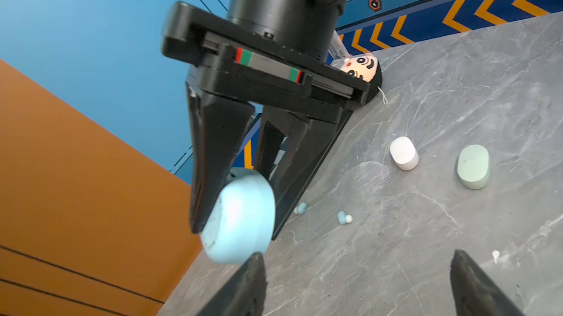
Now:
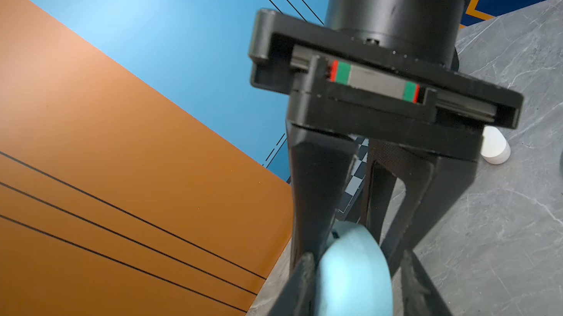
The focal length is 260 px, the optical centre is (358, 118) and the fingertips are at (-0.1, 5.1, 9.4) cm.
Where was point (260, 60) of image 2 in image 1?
[176, 40]
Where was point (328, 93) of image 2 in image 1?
[234, 71]
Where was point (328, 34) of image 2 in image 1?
[234, 27]
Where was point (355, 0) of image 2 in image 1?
out of view
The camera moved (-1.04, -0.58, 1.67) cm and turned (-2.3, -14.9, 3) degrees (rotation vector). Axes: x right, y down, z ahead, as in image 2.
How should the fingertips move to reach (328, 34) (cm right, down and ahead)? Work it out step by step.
Match in image 1: (234, 27)
Lens distortion: small
Corrected for the turn = (234, 27) rotated by (2.3, 14.9, -3) degrees = (304, 28)
Shift in x = 304 - 328 = -24 px
Pixels from centre = 304 - 358 = -54 px
Depth = (focal length · move right - pixels from centre · move ahead) / shift = (260 · (-1.04) - (-54) · 1.67) / (-24) = (-270.4 - (-90.18)) / (-24) = -180.22 / (-24) = 7.5 cm
Right of the camera = (x - centre x) · depth / focal length = (328 - 358) · 7.5 / 260 = -0.9 cm
Down from the camera = (y - centre y) · depth / focal length = (34 - 118) · 7.5 / 260 = -2.4 cm
From the fingertips = (right, down, depth) - fingertips = (-0.9, -2.4, 7.5) - (-0.1, 5.1, 9.4) = (-0.8, -7.5, -1.9) cm
Between the fingers? no
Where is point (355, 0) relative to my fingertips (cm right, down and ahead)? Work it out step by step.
Match in image 1: out of view, so can't triangulate
Estimated depth ≈ 9.0 cm
Right of the camera ≈ -0.1 cm
Down from the camera ≈ -3.8 cm
From the fingertips = (right, down, depth) - fingertips = (-0.1, -3.8, 9.0) - (-0.1, 5.1, 9.4) = (0.0, -8.9, -0.4) cm
Between the fingers? no
